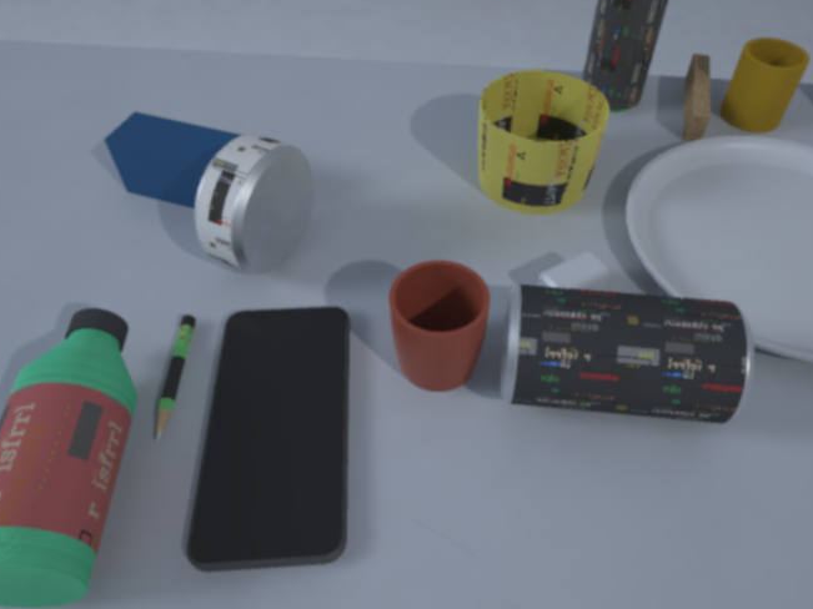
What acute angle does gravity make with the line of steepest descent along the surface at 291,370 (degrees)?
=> 90
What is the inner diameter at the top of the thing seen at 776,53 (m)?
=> 0.04
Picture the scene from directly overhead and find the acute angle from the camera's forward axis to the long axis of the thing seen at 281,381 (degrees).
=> 1
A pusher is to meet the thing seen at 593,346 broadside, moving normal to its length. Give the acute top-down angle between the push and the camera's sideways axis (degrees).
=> 81
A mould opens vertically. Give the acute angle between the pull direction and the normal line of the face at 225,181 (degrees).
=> 31
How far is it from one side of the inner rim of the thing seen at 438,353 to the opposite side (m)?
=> 0.05
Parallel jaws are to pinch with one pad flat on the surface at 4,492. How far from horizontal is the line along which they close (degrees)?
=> 88
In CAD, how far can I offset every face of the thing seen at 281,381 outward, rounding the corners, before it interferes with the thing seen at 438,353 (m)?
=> 0.03
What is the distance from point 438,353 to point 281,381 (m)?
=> 0.10
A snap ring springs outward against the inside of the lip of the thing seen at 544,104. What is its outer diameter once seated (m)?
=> 0.09
